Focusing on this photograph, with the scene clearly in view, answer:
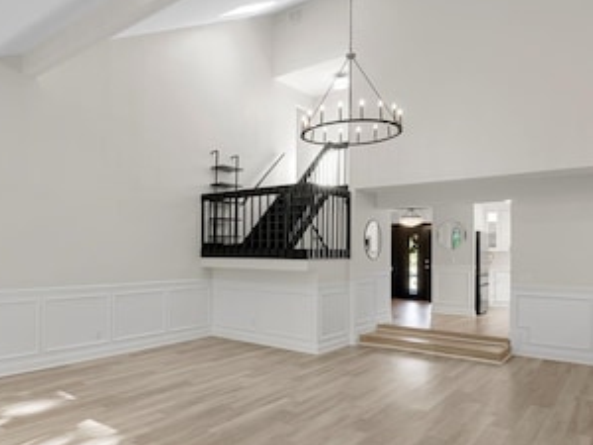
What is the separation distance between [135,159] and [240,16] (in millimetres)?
3271

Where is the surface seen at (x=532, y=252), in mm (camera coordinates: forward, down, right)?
(7253, 445, 3116)

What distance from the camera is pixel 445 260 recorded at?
10688 millimetres

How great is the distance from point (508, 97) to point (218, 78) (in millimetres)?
4380

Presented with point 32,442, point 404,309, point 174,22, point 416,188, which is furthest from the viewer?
point 404,309

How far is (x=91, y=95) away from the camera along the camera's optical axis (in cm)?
625

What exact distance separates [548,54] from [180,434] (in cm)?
598

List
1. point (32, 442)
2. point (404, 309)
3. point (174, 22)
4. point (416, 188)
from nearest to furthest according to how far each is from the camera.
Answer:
point (32, 442), point (174, 22), point (416, 188), point (404, 309)

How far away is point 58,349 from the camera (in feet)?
18.2

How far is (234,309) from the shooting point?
7.75m

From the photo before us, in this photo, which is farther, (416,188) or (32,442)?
(416,188)

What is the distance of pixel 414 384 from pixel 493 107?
365 centimetres

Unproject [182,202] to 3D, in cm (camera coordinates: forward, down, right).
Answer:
(751, -29, -183)

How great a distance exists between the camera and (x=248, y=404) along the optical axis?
4.49 meters

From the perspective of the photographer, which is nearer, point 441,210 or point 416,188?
point 416,188

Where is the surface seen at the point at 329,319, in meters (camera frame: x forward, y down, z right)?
(7.19, 1.43, 0.40)

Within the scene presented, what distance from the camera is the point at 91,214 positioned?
612 cm

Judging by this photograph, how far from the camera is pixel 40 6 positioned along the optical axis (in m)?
3.92

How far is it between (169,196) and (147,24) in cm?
238

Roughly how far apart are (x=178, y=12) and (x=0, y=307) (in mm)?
4059

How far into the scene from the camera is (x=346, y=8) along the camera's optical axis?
8.44 m

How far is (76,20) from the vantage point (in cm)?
463

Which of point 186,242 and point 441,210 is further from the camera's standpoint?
point 441,210
